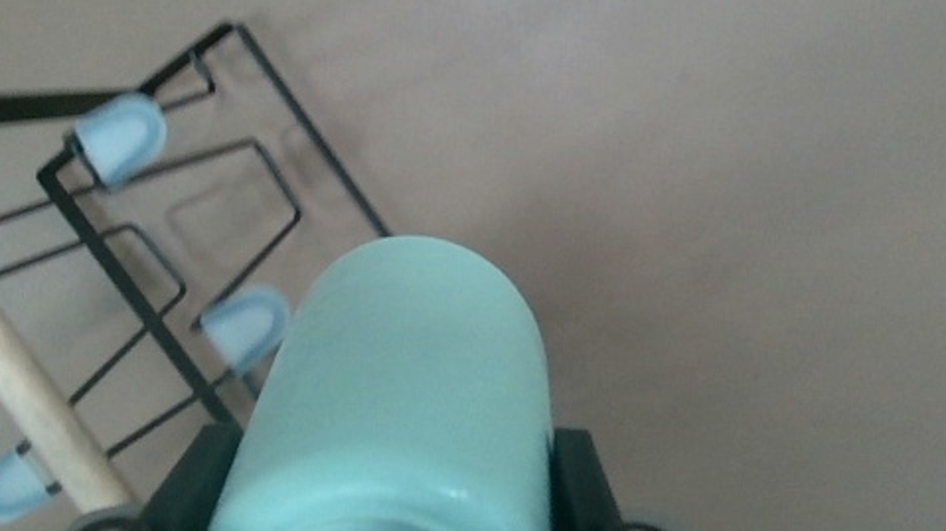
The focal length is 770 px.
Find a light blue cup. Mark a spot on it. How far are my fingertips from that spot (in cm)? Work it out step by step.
Where the fingertips would meet: pixel (400, 462), depth ≈ 16.4 cm
Light blue cup: pixel (382, 522), depth ≈ 11.8 cm
Ahead = object depth - fingertip depth = 11.8 - 16.4 = -4.6 cm
Right of the fingertips ≈ 0.0 cm
Down from the fingertips ≈ -0.7 cm
Total distance = √(ahead² + right² + down²) = √((-4.6)² + 0.0² + (-0.7)²) = 4.7 cm
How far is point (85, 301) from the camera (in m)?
0.40
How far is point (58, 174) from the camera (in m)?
0.39
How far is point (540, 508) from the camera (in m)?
0.13
